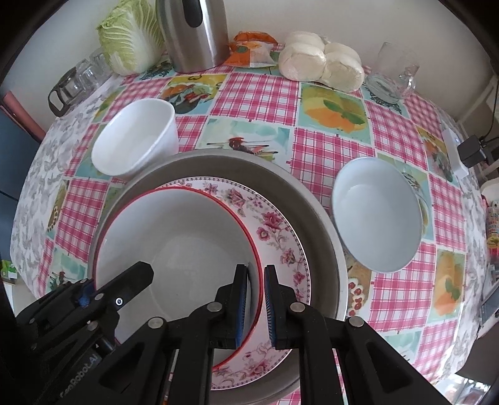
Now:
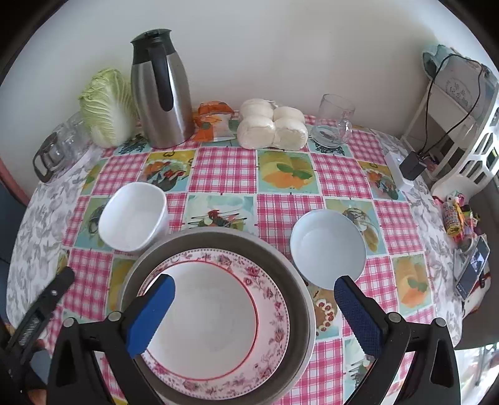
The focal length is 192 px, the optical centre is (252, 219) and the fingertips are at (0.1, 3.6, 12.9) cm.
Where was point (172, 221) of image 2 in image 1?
[183, 147]
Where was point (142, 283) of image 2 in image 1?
[119, 211]
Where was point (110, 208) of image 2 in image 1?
[109, 128]
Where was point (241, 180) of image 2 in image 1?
[278, 109]
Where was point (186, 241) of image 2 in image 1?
[189, 167]
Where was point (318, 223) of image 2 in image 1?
[371, 175]
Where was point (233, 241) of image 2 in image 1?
[252, 173]
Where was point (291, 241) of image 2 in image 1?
[333, 191]
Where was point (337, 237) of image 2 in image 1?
[390, 200]
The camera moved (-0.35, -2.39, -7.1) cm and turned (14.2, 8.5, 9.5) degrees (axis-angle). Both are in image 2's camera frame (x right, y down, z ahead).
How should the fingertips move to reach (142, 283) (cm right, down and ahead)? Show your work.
In image 1: (119, 211)
Lens distortion: significant, but it mostly cancels in the depth
With the camera's turn undone = (119, 211) rotated by (-14.2, -8.5, -9.5) degrees = (70, 290)
Disparity in x = 70 − 142 = -72 px
Pixels from centre = 70 − 252 = -182 px
Depth = (focal length × move right − pixels from centre × move ahead) ÷ disparity = (192 × (-0.35) − (-182) × (-7.1)) ÷ (-72) = (-67.2 − 1292.2) ÷ (-72) = -1359.4 ÷ (-72) = 18.9 cm
Right of the camera ≈ -13.0 cm
Down from the camera ≈ 7.4 cm
From the fingertips = (right, down, depth) − fingertips = (-13.0, 7.4, 18.9) − (0.1, 3.6, 12.9) = (-13.1, 3.8, 6.0) cm
If I closed now, would that point be between the fingertips? no
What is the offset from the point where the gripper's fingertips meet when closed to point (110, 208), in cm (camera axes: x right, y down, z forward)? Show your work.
In image 1: (109, 128)
Lens distortion: too large to triangulate
Depth by eye ≈ 23.9 cm
Right of the camera ≈ -22.3 cm
Down from the camera ≈ -1.7 cm
From the fingertips = (right, down, depth) − fingertips = (-22.3, -1.7, 23.9) − (0.1, 3.6, 12.9) = (-22.4, -5.3, 11.0) cm
If I closed now, would that point be between the fingertips? no
